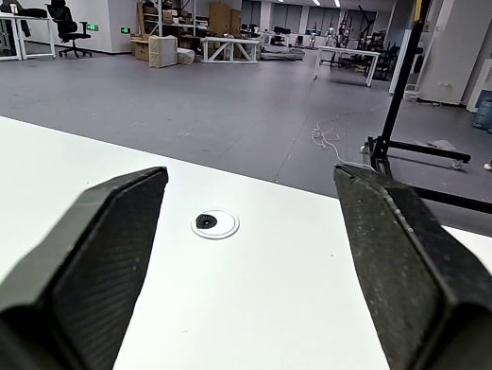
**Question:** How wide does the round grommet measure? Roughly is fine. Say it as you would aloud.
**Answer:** six centimetres

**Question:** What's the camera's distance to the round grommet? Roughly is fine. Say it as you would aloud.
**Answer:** thirty-six centimetres

